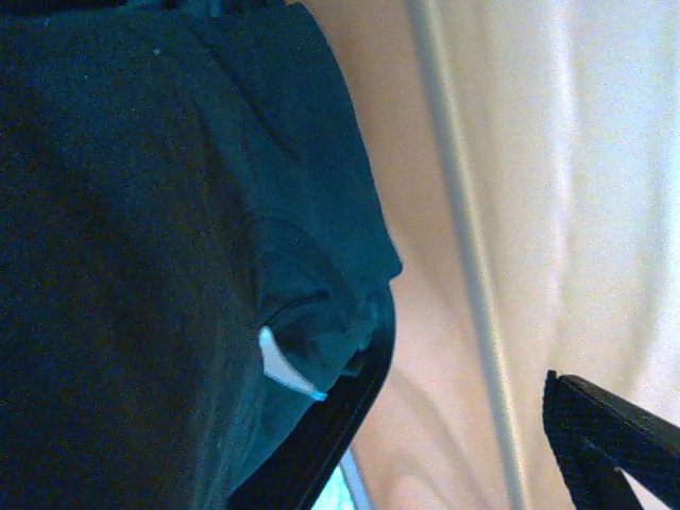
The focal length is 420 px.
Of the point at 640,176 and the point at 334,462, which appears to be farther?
the point at 334,462

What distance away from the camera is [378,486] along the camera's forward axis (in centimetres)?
51.4

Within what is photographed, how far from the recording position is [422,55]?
9.96 inches

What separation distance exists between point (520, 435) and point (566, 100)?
0.910ft

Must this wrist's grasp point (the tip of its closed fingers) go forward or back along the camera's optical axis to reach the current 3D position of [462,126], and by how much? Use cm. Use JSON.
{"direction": "forward", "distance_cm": 17.0}

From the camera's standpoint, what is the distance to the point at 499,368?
0.339m

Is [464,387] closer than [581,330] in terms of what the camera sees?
No

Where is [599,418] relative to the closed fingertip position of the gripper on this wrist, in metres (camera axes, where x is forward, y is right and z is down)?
(-0.021, 0.045, -0.003)

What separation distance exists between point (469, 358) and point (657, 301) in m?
0.145

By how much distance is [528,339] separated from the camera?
12.27 inches

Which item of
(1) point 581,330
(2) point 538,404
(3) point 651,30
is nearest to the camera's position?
(3) point 651,30

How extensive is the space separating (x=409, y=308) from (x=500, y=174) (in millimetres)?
144

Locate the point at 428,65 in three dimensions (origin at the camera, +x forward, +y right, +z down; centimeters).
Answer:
(25.4, 5.4, -11.6)

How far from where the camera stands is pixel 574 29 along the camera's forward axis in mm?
212

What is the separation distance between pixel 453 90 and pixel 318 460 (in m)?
0.255

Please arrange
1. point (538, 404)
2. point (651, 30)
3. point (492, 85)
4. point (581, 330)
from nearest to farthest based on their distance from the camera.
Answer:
1. point (651, 30)
2. point (492, 85)
3. point (581, 330)
4. point (538, 404)

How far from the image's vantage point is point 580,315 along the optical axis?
0.281 m

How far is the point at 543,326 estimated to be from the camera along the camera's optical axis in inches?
11.80

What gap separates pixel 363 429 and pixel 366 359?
0.182m

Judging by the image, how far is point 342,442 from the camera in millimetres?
289

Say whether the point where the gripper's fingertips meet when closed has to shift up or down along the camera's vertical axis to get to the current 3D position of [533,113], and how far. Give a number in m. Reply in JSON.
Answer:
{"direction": "up", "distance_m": 0.115}

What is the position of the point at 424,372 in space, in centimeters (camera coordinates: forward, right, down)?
(38.8, 7.9, 11.1)

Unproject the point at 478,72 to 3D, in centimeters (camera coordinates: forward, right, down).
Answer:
(24.4, 8.2, -10.7)

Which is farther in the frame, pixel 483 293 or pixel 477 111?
pixel 483 293

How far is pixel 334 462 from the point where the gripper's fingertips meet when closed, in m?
0.212

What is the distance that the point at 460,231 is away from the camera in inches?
11.87

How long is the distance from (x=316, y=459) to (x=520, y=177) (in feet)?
0.745
